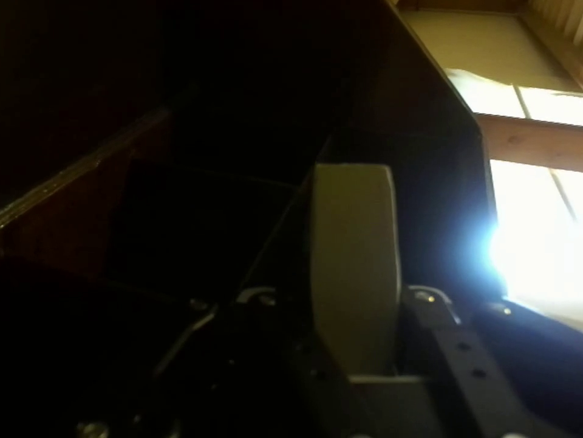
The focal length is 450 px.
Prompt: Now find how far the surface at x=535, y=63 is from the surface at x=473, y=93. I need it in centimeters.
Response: about 53.1 cm

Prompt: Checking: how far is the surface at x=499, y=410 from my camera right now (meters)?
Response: about 0.081 m

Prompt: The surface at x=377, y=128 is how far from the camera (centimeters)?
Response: about 37.3 cm

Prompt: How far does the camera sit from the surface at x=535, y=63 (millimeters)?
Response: about 1612 mm

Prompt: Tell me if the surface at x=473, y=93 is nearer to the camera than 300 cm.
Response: yes

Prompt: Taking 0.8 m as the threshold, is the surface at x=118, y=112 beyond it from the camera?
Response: no

